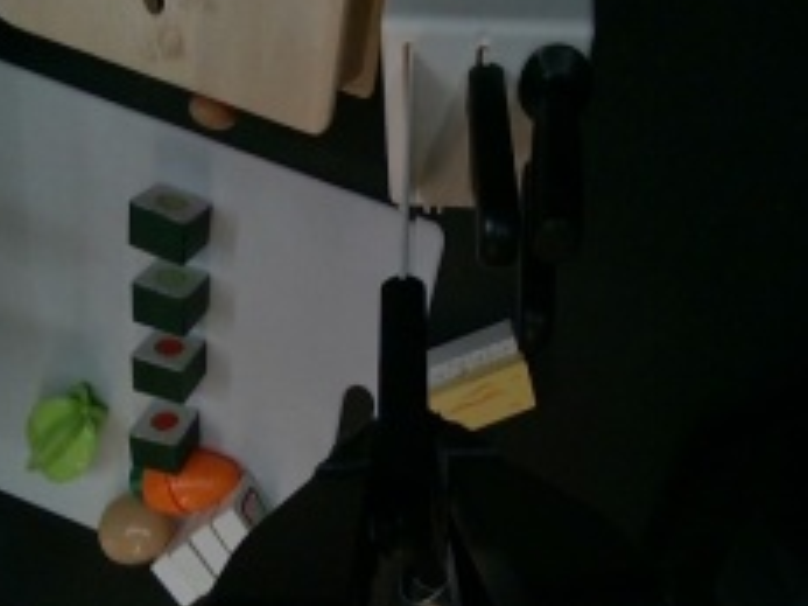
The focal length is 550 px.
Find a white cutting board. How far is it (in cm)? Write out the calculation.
Position in the image: (29, 180)
Edges: (42, 504), (181, 129)
Size in pixels = √((181 − 42)² + (504 − 129)²) = 400 px
True size ≈ 28.6 cm
Distance from the camera = focal length × true size / size in pixels = 550 × 28.6 / 400 = 39.3 cm
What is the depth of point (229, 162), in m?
0.34
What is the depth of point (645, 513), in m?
0.38
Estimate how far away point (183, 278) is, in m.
0.35
